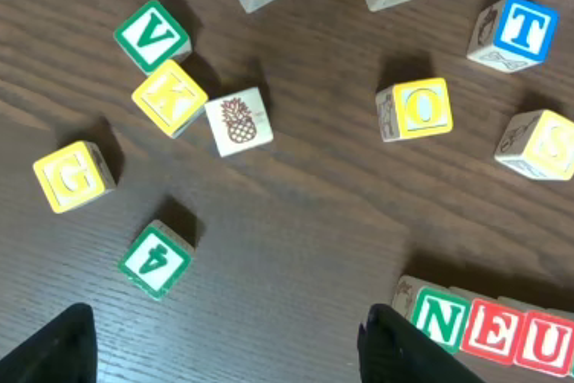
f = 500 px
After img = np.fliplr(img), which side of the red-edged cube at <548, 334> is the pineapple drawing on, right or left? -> right
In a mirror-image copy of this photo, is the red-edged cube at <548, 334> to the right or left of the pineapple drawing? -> left
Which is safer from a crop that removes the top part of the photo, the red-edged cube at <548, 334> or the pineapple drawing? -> the red-edged cube
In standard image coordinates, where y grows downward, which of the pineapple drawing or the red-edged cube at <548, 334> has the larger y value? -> the red-edged cube
